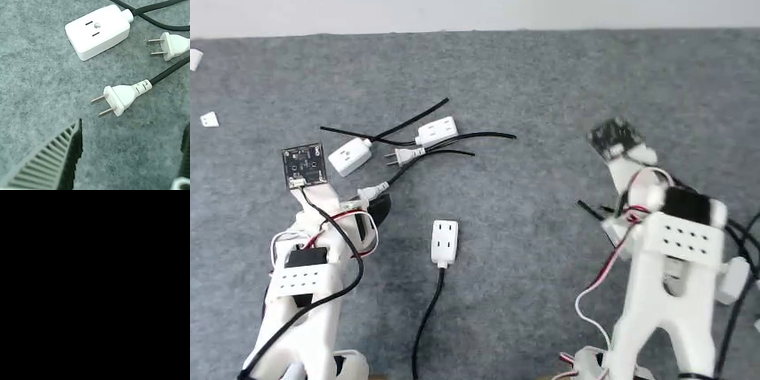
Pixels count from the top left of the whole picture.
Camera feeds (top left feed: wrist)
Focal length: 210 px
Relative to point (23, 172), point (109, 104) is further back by 7.0 centimetres.
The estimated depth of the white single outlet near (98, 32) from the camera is 15.3 centimetres.
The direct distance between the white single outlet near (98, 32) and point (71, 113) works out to 6.1 centimetres.
